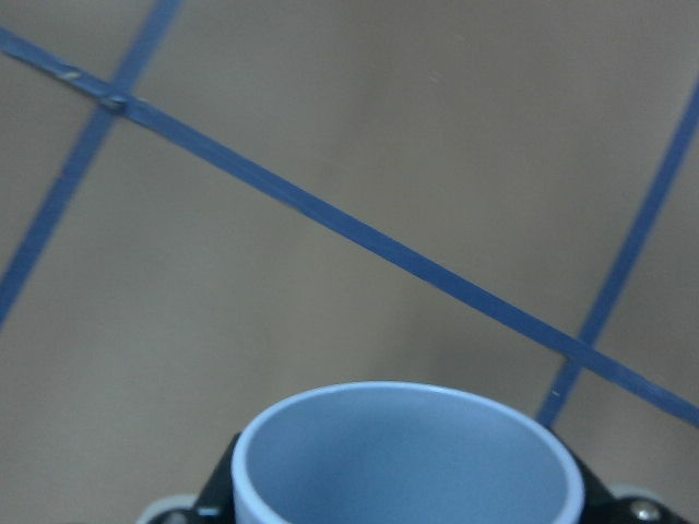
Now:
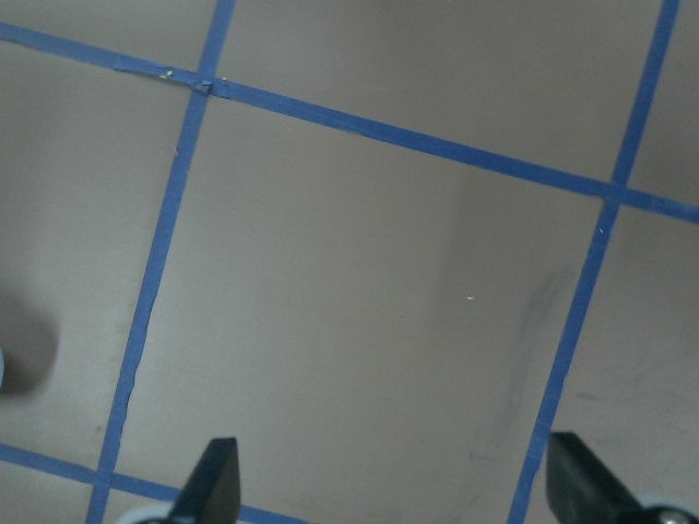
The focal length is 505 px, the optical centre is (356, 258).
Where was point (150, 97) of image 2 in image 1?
[41, 98]
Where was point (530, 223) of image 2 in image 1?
[474, 365]
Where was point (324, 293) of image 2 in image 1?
[203, 395]
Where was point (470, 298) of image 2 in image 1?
hidden
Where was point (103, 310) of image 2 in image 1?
out of view
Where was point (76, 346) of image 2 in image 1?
out of view
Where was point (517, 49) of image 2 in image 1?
[503, 158]
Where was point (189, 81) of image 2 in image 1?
[97, 91]
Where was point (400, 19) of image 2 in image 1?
[377, 87]
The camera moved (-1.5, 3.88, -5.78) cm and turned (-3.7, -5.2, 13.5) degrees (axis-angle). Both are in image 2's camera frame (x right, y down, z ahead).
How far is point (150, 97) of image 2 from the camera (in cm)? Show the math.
In image 1: (41, 98)
Lens distortion: small
Without the rotation = (41, 98) rotated by (3.7, 5.2, -13.5) degrees = (66, 142)
Shift in x = 66 - 150 = -84 px
Pixels from centre = 66 - 356 = -290 px
Depth = (focal length · move right - pixels from centre · move ahead) / shift = (505 · (-1.5) - (-290) · (-5.78)) / (-84) = (-757.5 - 1676.2) / (-84) = -2433.7 / (-84) = 29.0 cm
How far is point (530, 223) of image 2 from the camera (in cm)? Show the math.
In image 1: (474, 365)
Lens distortion: small
Without the rotation = (474, 365) rotated by (3.7, 5.2, -13.5) degrees = (540, 298)
Shift in y = 298 - 223 = 75 px
Pixels from centre = 298 - 258 = 40 px
Depth = (focal length · move down - pixels from centre · move ahead) / shift = (505 · 3.88 - 40 · (-5.78)) / 75 = (1959.4 - (-231.2)) / 75 = 2190.6 / 75 = 29.2 cm
